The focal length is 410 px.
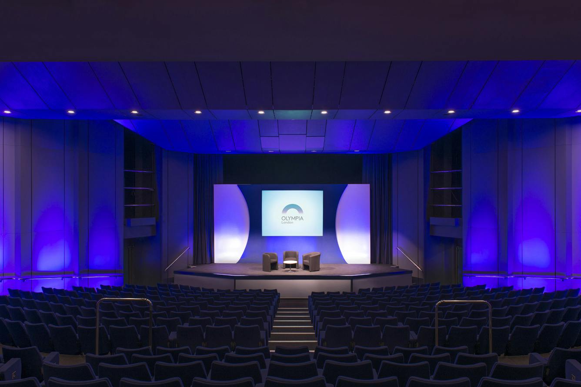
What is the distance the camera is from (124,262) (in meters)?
15.7

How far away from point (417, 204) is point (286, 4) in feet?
51.9

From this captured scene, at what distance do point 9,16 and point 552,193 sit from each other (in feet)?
49.5

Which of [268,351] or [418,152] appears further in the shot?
[418,152]

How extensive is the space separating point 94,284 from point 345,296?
9231mm

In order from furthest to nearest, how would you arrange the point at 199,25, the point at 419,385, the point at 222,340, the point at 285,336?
the point at 285,336 → the point at 222,340 → the point at 199,25 → the point at 419,385

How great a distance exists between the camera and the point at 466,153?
49.5 feet

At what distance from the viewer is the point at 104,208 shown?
14.8 metres

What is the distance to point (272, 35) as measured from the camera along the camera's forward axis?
421cm

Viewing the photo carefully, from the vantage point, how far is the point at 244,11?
12.0ft

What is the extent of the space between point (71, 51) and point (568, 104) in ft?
40.5

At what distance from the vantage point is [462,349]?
499 cm

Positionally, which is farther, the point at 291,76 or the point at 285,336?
the point at 291,76

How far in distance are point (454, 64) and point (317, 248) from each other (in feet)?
36.3

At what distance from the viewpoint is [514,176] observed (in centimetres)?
1411

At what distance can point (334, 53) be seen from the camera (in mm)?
4701

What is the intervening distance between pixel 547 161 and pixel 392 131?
5261 millimetres

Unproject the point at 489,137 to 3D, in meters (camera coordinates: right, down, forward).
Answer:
(7.10, -1.98, 14.67)

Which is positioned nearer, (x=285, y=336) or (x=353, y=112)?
(x=285, y=336)

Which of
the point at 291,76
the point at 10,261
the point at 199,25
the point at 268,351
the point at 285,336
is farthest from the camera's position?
the point at 10,261

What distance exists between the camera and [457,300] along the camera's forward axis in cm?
629

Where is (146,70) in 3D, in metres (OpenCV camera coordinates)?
(-3.52, -3.02, 10.13)

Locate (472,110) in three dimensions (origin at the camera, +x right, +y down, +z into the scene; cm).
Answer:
(515, -235, 1168)
